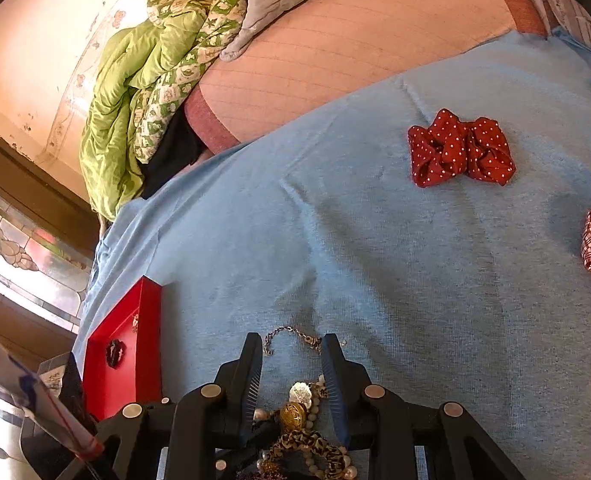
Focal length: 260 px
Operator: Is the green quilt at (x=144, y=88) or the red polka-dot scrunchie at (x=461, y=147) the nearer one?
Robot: red polka-dot scrunchie
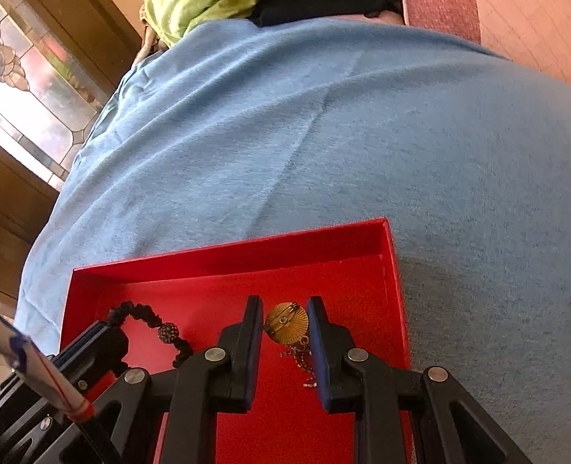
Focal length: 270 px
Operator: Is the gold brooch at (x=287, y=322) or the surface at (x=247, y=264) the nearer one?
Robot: gold brooch at (x=287, y=322)
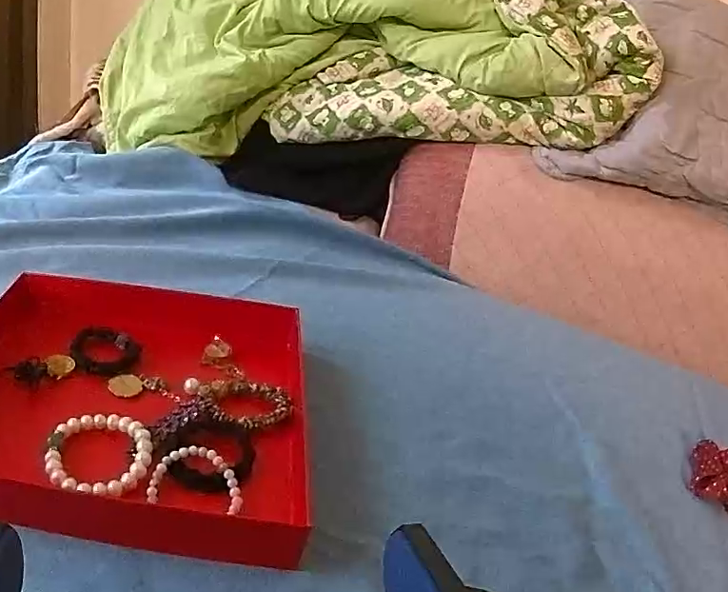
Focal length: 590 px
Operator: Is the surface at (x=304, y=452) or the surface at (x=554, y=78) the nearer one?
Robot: surface at (x=304, y=452)
